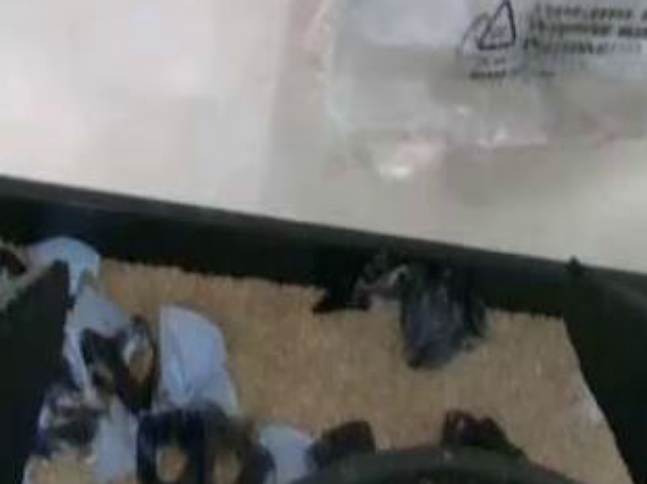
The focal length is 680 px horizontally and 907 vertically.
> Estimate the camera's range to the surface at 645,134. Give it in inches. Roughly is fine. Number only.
14
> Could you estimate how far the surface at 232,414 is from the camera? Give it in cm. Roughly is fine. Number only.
46
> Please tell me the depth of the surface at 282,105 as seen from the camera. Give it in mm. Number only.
417
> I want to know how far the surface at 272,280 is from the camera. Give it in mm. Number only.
514
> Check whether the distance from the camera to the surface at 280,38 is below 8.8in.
Nope.
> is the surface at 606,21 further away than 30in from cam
Nope.
